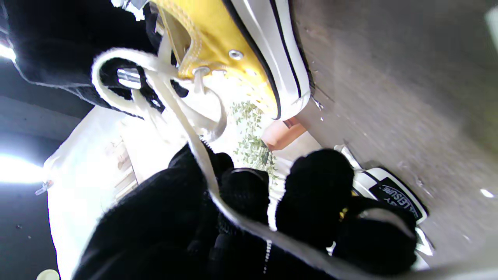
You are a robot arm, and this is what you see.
(1) Next: the surface at (386, 115) or the surface at (362, 161), which is closer to the camera?
Solution: The surface at (386, 115).
(2) The surface at (290, 151) vs the surface at (271, 95): is the first one farther from the camera?
Solution: Yes.
(3) which is nearer, the surface at (453, 187) or the surface at (381, 152)
Solution: The surface at (453, 187).
(4) Calculate the distance from the surface at (98, 195) to the surface at (290, 151). Use centimetres.
Solution: Approximately 73.5 cm.
(5) How far is the surface at (98, 195) from where the picture was taken in centimetres?
Solution: Approximately 80.3 cm.
(6) Estimate how far the surface at (453, 187) lies from the surface at (381, 152) in the physical scene. Use centimetres.
Solution: Approximately 6.5 cm.
